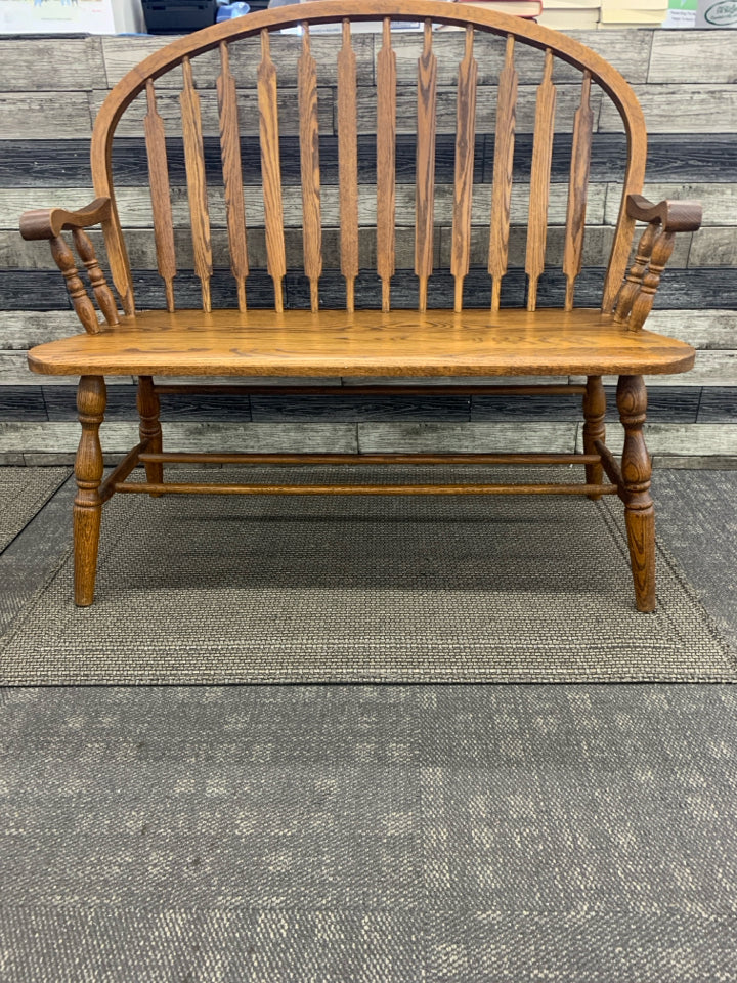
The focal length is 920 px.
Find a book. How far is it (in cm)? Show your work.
Location: (569, 18)
Opposite edges: (535, 18), (598, 17)
Apparent size = sqrt((598 - 535)^2 + (18 - 17)^2) = 63 px
Real size: about 12.7 cm
Distance from the camera = focal length * real size / apparent size = 920 * 12.7 / 63 = 185.5 cm
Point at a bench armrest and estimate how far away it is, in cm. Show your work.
Location: (652, 253)
Opposite edges: (626, 326), (670, 202)
Apparent size = sqrt((670 - 626)^2 + (326 - 202)^2) = 132 px
Real size: about 22.8 cm
Distance from the camera = focal length * real size / apparent size = 920 * 22.8 / 132 = 158.9 cm
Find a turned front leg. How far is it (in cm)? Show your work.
Location: (638, 488)
Opposite edges: (630, 376), (646, 609)
Apparent size = sqrt((646 - 630)^2 + (609 - 376)^2) = 234 px
Real size: about 41.6 cm
Distance from the camera = focal length * real size / apparent size = 920 * 41.6 / 234 = 163.6 cm
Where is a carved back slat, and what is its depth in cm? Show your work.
Location: (385, 162)
Opposite edges: (385, 309), (387, 18)
Apparent size = sqrt((387 - 385)^2 + (309 - 18)^2) = 291 px
Real size: about 56.9 cm
Distance from the camera = focal length * real size / apparent size = 920 * 56.9 / 291 = 179.9 cm
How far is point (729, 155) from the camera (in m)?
1.97
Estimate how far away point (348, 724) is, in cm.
144.9
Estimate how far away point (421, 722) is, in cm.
145.0
